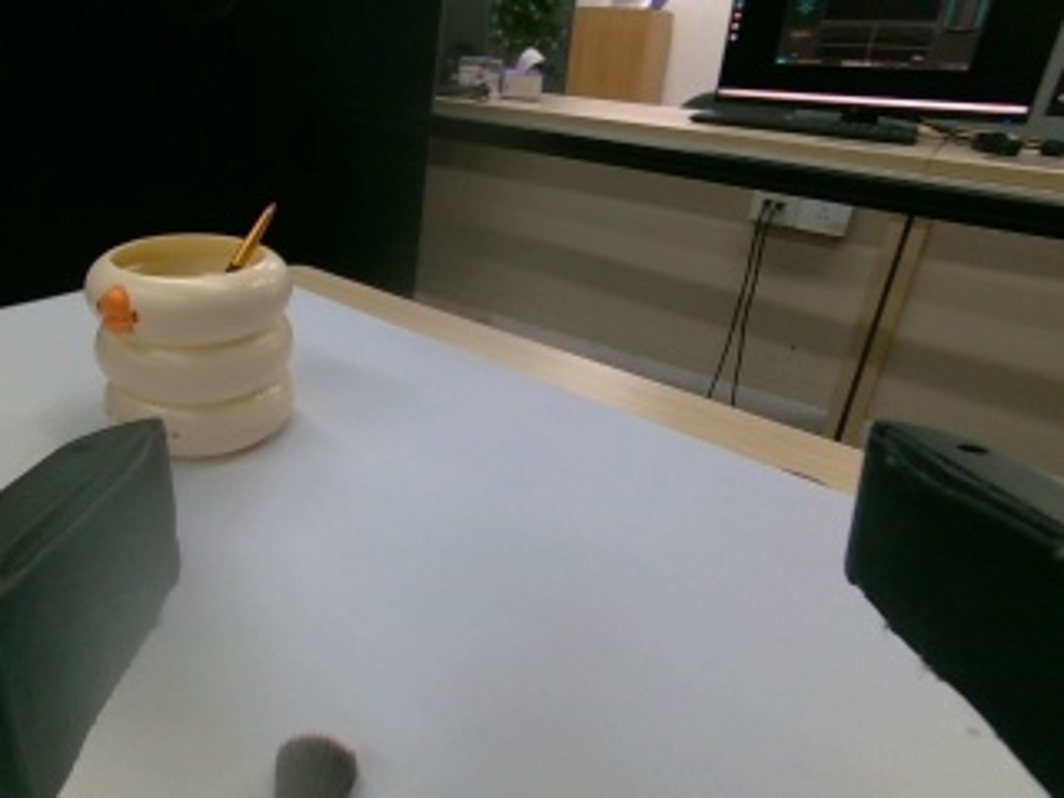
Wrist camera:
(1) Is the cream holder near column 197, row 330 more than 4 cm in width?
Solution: yes
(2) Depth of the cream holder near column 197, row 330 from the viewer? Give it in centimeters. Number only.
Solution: 34.2
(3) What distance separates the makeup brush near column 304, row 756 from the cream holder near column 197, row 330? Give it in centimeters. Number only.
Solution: 20.4
